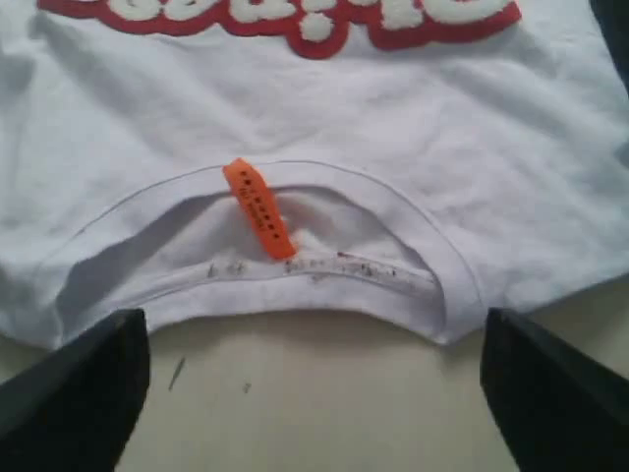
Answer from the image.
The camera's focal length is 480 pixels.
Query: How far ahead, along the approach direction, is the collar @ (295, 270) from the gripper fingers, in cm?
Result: 10.3cm.
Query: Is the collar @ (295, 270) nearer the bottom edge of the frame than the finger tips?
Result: No.
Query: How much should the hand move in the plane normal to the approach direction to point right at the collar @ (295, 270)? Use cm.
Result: 1.0cm to the left / 3.3cm down.
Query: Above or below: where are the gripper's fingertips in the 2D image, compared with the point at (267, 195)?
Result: Below.
